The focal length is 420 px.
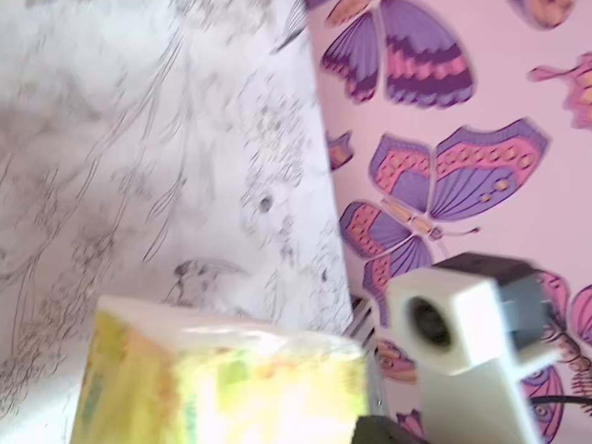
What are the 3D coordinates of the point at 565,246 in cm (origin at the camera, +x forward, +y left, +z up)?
(55.6, -26.4, -2.2)

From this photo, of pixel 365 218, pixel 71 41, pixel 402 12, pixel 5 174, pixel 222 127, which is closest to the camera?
pixel 5 174

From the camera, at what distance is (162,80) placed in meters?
0.300

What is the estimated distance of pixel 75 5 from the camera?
231 millimetres

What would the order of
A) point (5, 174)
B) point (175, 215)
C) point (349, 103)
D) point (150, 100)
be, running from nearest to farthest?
point (5, 174) → point (150, 100) → point (175, 215) → point (349, 103)

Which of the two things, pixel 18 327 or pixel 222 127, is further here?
pixel 222 127

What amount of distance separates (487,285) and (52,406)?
0.711 feet

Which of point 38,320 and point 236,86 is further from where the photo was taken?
point 236,86

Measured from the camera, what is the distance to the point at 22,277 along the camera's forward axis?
198 mm

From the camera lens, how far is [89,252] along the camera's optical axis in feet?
0.783

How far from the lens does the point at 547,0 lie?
0.496m

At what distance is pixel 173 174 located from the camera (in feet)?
1.012

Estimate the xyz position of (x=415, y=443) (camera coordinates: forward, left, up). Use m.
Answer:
(0.098, -0.021, -0.041)

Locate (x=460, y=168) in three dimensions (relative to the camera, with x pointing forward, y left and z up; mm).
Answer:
(570, -176, 60)

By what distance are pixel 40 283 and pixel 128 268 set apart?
2.63 inches

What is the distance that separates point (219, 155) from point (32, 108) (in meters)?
0.176

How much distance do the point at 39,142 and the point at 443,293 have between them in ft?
0.674

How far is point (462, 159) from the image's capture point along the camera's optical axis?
567mm

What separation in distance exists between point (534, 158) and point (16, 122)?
517mm

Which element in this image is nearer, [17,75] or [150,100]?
[17,75]

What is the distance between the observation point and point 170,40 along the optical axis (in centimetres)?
31.0

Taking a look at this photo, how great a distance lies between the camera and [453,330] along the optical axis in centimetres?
17.7
